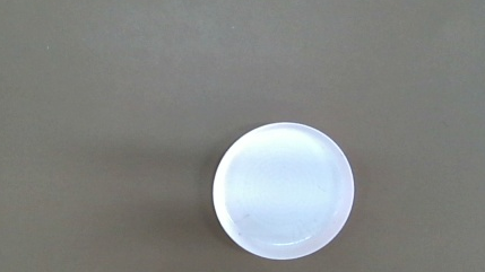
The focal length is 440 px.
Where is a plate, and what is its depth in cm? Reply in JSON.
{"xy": [283, 191], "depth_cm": 58.9}
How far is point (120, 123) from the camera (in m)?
0.58
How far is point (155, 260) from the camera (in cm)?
60.8
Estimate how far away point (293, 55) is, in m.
0.57
